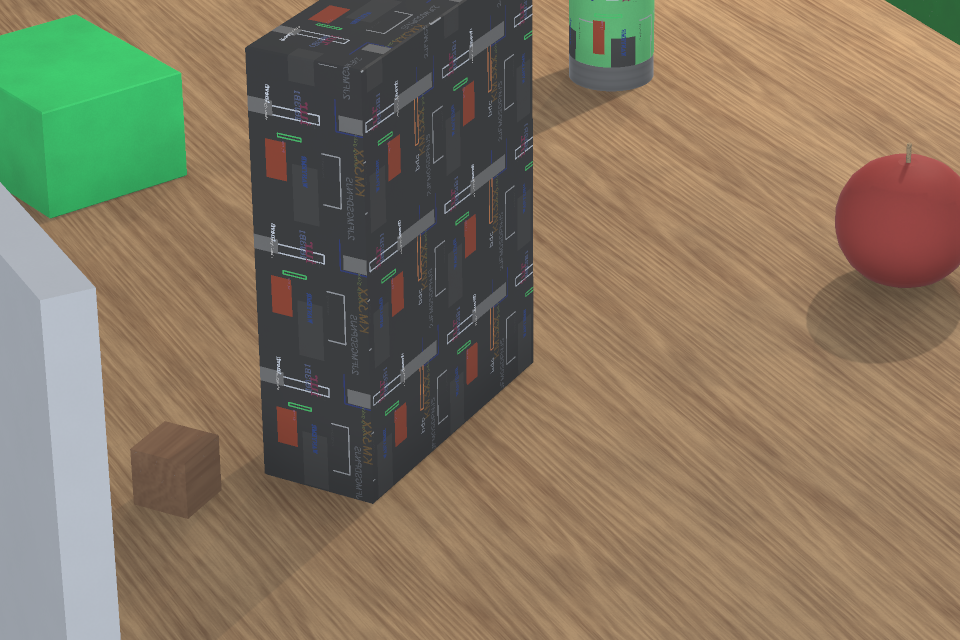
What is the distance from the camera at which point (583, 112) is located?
6.249 ft

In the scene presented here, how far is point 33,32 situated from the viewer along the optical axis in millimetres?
1856

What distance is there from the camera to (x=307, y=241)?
147.0 cm

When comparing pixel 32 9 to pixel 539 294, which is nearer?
pixel 539 294

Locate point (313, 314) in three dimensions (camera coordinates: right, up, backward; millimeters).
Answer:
(-74, 2, -1485)

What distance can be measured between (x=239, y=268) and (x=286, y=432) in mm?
226

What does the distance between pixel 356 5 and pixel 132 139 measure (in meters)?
0.348

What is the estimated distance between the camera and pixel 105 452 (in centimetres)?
115.5

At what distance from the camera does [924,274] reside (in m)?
1.677

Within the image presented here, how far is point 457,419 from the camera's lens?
1573 mm

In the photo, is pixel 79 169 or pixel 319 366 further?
pixel 79 169

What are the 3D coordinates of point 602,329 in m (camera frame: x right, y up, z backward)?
(0.061, -0.005, -1.666)

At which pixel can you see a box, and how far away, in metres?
(85, 117), 1.776 metres

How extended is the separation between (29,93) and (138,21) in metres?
0.263

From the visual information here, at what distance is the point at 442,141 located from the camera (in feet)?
4.912

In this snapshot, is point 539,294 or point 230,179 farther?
point 230,179

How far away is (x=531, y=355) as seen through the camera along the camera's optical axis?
5.349 ft

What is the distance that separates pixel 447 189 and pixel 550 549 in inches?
6.73
